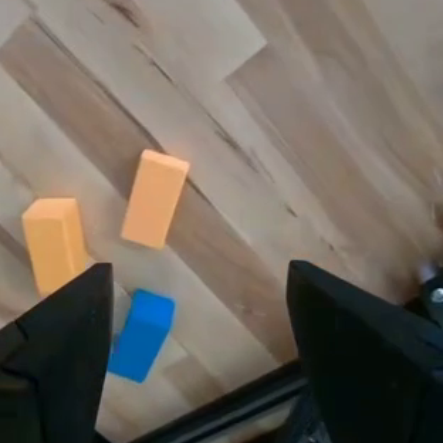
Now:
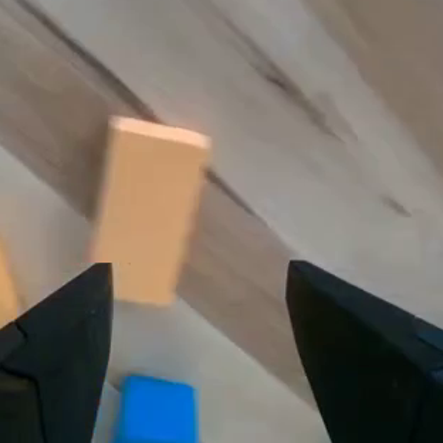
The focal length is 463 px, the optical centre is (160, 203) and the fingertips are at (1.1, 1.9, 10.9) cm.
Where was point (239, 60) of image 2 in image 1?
[207, 127]
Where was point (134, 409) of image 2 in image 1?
[137, 311]
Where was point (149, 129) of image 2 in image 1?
[160, 159]
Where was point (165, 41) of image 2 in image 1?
[171, 115]
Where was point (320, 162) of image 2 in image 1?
[248, 183]
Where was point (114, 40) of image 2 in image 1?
[147, 112]
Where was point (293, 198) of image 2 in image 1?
[233, 199]
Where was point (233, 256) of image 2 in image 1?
[199, 227]
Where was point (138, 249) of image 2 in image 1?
[147, 216]
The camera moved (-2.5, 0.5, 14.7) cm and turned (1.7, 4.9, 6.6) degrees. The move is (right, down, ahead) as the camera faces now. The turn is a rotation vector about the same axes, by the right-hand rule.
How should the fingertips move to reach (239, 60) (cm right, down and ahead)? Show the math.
Match in image 1: (207, 127)
Lens distortion: small
Without the rotation = (207, 127) rotated by (-1.7, -4.9, -6.6) degrees = (159, 139)
Parallax in x = 159 - 239 = -80 px
Pixels from centre = 159 - 160 = -1 px
Depth = (focal length * move right - pixels from centre * move ahead) / parallax = (463 * (-2.5) - (-1) * 14.7) / (-80) = (-1157.5 - (-14.7)) / (-80) = -1142.8 / (-80) = 14.3 cm
Right of the camera = (x - centre x) * depth / focal length = (239 - 160) * 14.3 / 463 = 2.4 cm
Down from the camera = (y - centre y) * depth / focal length = (60 - 203) * 14.3 / 463 = -4.4 cm
Offset = (right, down, depth) - fingertips = (2.4, -4.4, 14.3) - (1.1, 1.9, 10.9) = (1.3, -6.3, 3.4) cm
Would closing now pinch that exact spot? no
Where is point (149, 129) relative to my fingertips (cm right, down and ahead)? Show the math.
Match in image 1: (160, 159)
Lens distortion: small
Without the rotation = (160, 159) rotated by (-1.7, -4.9, -6.6) degrees = (116, 175)
Parallax in y = 175 - 129 = 46 px
Pixels from centre = 175 - 203 = -28 px
Depth = (focal length * move down - pixels from centre * move ahead) / parallax = (463 * 0.5 - (-28) * 14.7) / 46 = (231.5 - (-411.6)) / 46 = 643.1 / 46 = 14.0 cm
Right of the camera = (x - centre x) * depth / focal length = (149 - 160) * 14.0 / 463 = -0.3 cm
Down from the camera = (y - centre y) * depth / focal length = (129 - 203) * 14.0 / 463 = -2.2 cm
Offset = (right, down, depth) - fingertips = (-0.3, -2.2, 14.0) - (1.1, 1.9, 10.9) = (-1.4, -4.1, 3.1) cm
Would closing now pinch that exact spot? no
